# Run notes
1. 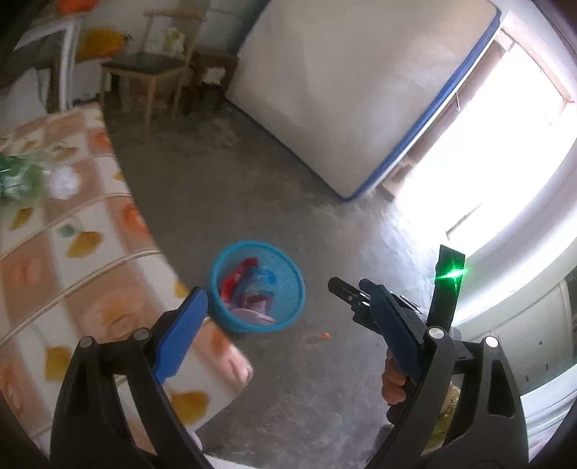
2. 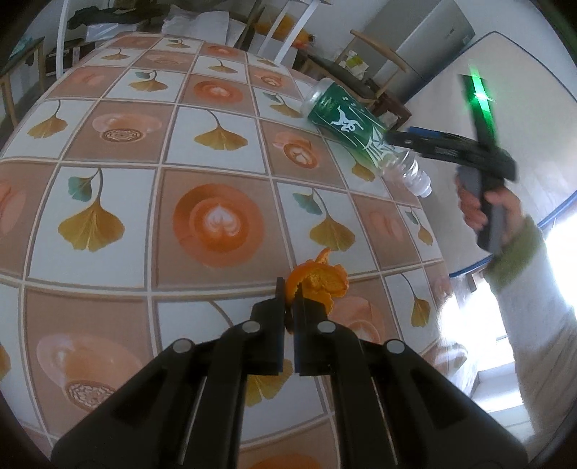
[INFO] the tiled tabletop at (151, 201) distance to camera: 130 mm.
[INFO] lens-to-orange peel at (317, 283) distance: 116 mm.
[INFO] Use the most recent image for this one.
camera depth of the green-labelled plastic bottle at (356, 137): 267 mm.
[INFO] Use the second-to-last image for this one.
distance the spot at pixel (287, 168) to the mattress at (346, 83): 640 mm.
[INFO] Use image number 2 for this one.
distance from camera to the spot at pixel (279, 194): 190 mm.
